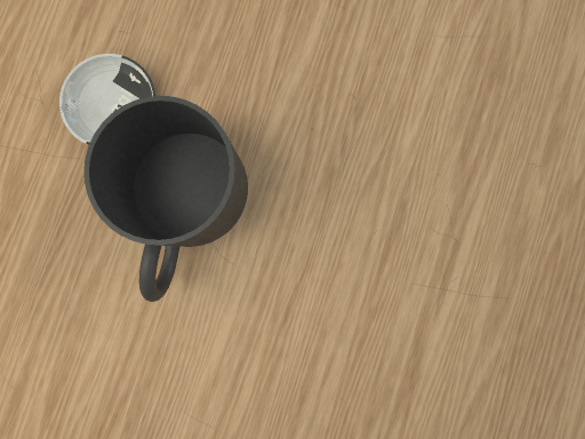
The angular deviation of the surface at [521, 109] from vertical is 90°.
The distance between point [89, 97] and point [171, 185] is 0.093 m.
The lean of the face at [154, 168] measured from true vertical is 90°.
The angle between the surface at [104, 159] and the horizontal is 90°.
